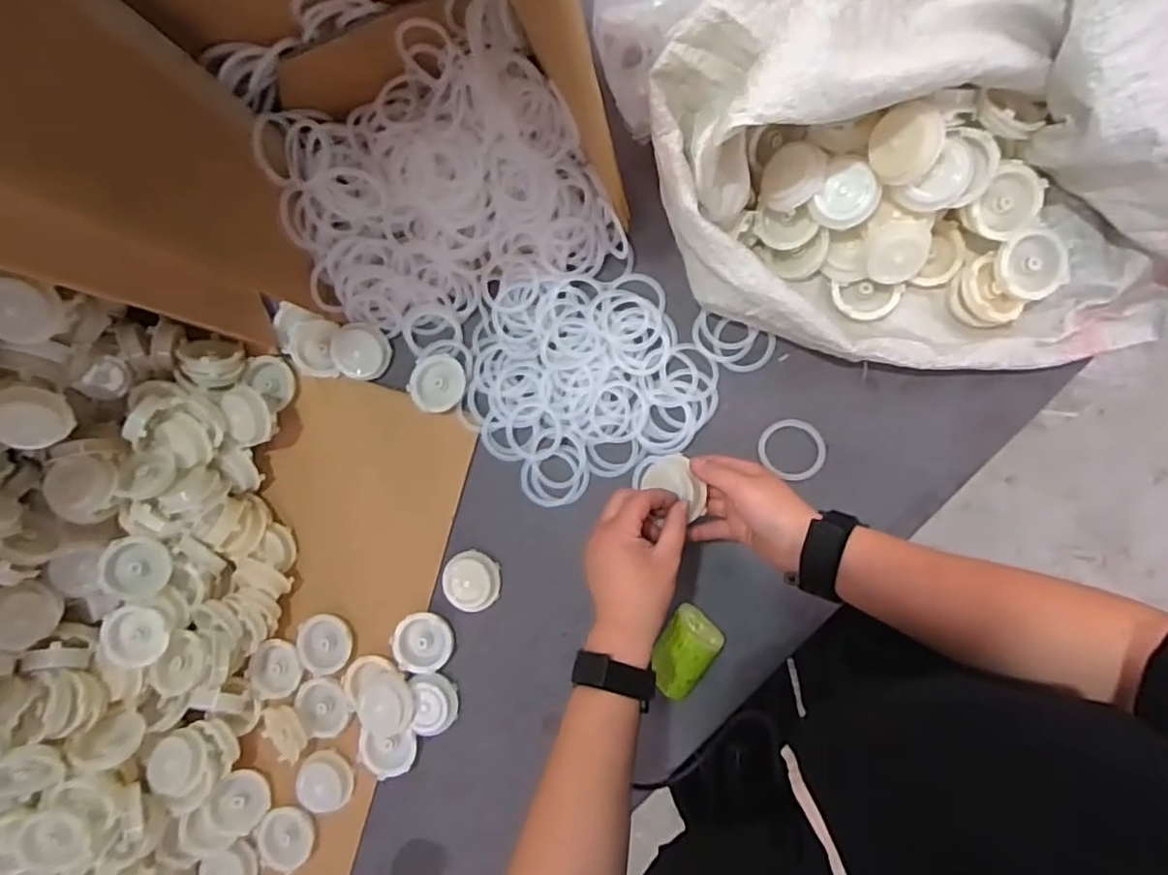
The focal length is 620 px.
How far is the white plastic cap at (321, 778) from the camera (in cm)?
60.9
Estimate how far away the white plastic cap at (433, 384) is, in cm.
62.1
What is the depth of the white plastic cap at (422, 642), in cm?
61.4
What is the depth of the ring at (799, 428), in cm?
57.4
